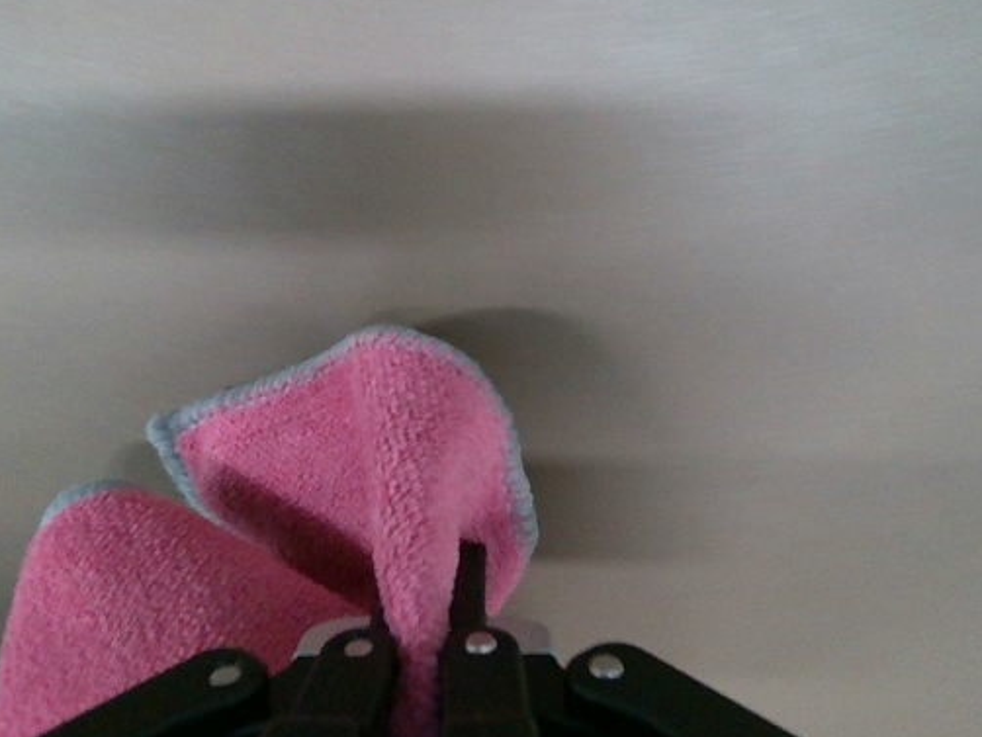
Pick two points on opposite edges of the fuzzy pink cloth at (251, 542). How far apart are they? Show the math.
Real size ≈ 10.3 cm
Opposite edges: (37, 536), (531, 552)
Apparent size = √((531 − 37)² + (552 − 536)²) = 494 px
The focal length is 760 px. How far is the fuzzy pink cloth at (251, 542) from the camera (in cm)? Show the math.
Depth = focal length × real size / apparent size = 760 × 10.3 / 494 = 15.8 cm
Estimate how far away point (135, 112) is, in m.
0.169
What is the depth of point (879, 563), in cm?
18.3
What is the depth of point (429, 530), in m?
0.130
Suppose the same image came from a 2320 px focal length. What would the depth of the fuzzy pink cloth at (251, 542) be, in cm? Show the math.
Depth = focal length × real size / apparent size = 2320 × 10.3 / 494 = 48.4 cm
